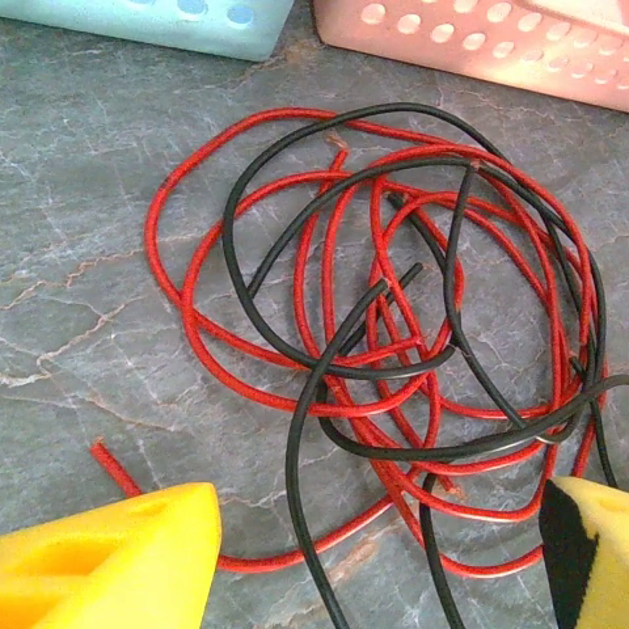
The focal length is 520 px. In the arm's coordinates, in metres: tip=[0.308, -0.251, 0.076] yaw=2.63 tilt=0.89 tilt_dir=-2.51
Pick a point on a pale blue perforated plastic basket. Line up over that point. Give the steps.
Pale blue perforated plastic basket: at (241, 29)
Going straight down, the gripper lands at: (289, 502)
Offset right in the picture ≈ -0.027 m
Offset up in the picture ≈ 0.143 m
Picture right, in the arm's axes = (cos(yaw), sin(yaw)) = (cos(2.63), sin(2.63)) = (-0.872, 0.490)
Picture up, in the arm's axes = (-sin(yaw), cos(yaw)) = (-0.490, -0.872)
Move = offset right × picture right + offset up × picture up = -0.027 × (-0.872, 0.490) + 0.143 × (-0.490, -0.872) = (-0.047, -0.138) m
Goal = tip + move = (0.308, -0.251) + (-0.047, -0.138) = (0.261, -0.389) m
Length of the move = √((-0.047)² + (-0.138)²) = 0.146 m
Lined up before the move (within 0.02 m)? 0.146 ≥ 0.02, so no
